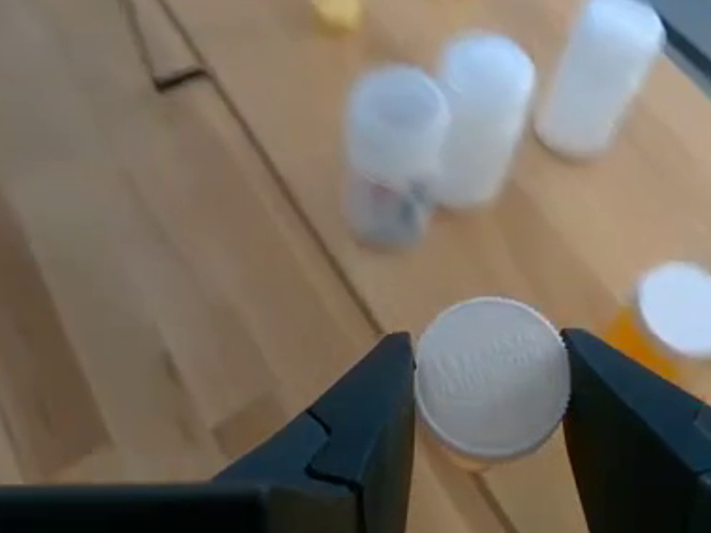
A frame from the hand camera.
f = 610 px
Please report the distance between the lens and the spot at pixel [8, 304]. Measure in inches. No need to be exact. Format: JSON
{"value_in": 15}

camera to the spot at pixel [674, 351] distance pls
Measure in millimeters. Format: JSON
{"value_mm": 148}

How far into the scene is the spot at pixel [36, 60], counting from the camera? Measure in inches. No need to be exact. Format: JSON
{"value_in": 18}

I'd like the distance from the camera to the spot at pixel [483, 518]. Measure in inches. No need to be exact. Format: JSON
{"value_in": 13}

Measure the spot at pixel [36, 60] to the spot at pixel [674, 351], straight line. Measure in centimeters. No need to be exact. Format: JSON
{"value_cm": 47}

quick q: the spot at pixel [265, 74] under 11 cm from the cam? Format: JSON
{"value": false}

